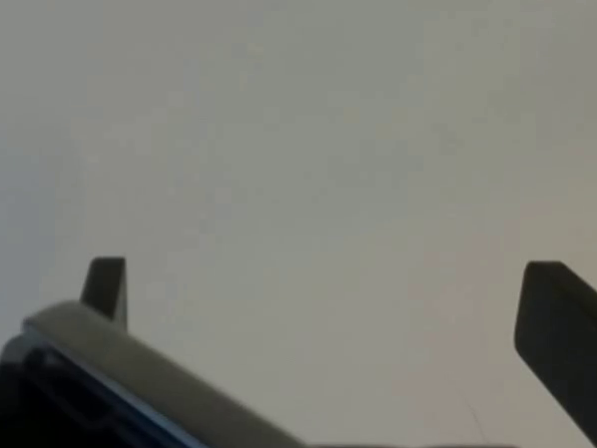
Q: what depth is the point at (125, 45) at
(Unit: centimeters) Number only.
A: 23.5
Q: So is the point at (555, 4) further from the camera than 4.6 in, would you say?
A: yep
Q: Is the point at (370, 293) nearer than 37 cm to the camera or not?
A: yep
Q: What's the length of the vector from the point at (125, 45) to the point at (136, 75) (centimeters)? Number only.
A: 1.1
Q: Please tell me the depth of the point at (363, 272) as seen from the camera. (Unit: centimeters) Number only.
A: 24.3
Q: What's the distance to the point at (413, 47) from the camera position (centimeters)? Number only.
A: 23.0
